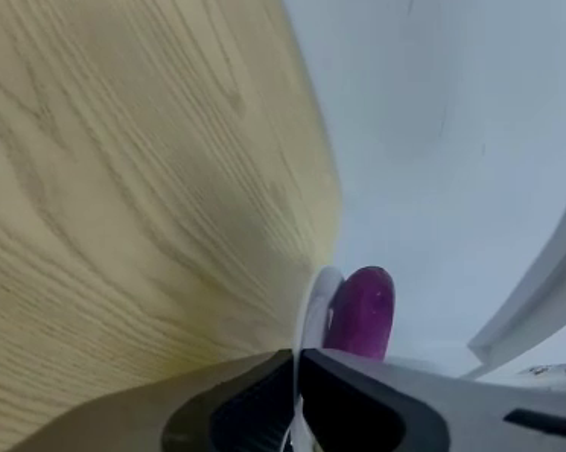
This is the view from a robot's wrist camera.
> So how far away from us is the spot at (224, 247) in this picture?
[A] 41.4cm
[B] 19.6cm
[B] 19.6cm
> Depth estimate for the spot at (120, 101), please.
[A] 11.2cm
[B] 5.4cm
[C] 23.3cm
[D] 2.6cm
[A] 11.2cm
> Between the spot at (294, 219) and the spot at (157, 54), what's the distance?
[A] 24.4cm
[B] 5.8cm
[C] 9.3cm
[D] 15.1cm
[A] 24.4cm
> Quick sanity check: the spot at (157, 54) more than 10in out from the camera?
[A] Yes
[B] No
[B] No
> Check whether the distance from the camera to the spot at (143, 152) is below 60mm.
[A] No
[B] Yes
[A] No
